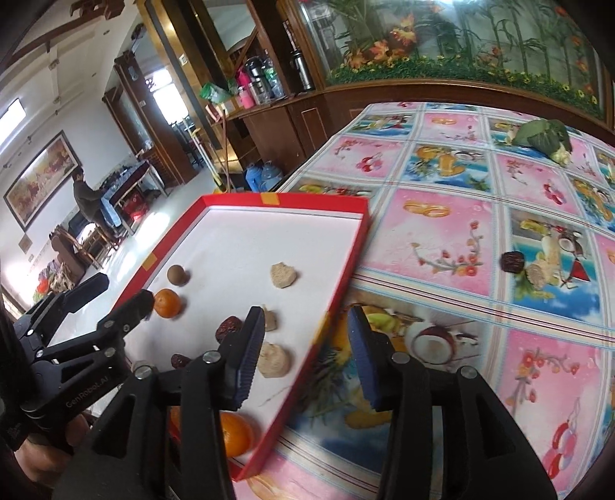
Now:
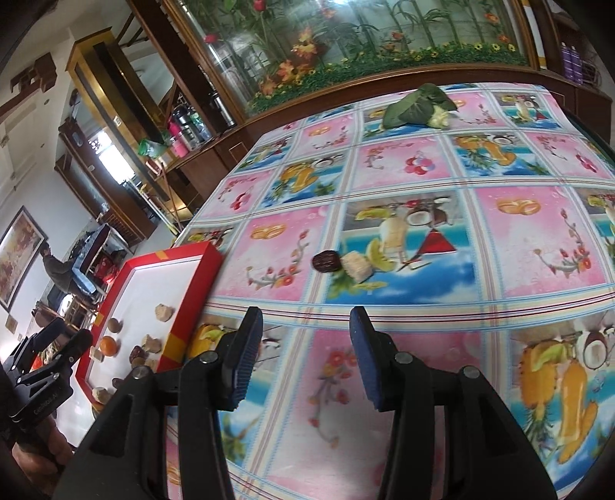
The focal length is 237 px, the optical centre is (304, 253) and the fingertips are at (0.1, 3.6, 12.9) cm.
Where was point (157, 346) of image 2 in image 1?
[271, 321]
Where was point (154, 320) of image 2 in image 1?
[263, 282]
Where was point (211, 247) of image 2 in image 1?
[367, 206]
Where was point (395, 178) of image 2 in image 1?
[540, 198]
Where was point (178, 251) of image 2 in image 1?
[300, 199]
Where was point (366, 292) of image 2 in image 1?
[542, 300]
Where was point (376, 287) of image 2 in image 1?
[548, 297]
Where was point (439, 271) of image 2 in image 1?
[582, 295]
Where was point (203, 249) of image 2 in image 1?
[361, 207]
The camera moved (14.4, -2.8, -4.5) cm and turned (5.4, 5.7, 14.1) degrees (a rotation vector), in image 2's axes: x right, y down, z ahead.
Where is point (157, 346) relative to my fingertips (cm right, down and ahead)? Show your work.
Match in image 1: (271, 321)
Lens distortion: too large to triangulate
Estimated depth ≈ 22.0 cm
Right of the camera ≈ -17.1 cm
Down from the camera ≈ 10.7 cm
From the fingertips = (right, down, depth) - fingertips = (-17.1, 10.7, 22.0) - (0.1, 3.6, 12.9) = (-17.2, 7.1, 9.1) cm
If I closed now, would that point be between the fingertips? no
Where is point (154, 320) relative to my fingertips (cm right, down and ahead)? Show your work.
Match in image 1: (263, 282)
Lens distortion: too large to triangulate
Estimated depth ≈ 26.2 cm
Right of the camera ≈ -20.1 cm
Down from the camera ≈ 8.9 cm
From the fingertips = (right, down, depth) - fingertips = (-20.1, 8.9, 26.2) - (0.1, 3.6, 12.9) = (-20.2, 5.3, 13.3) cm
If I closed now, would that point be between the fingertips? no
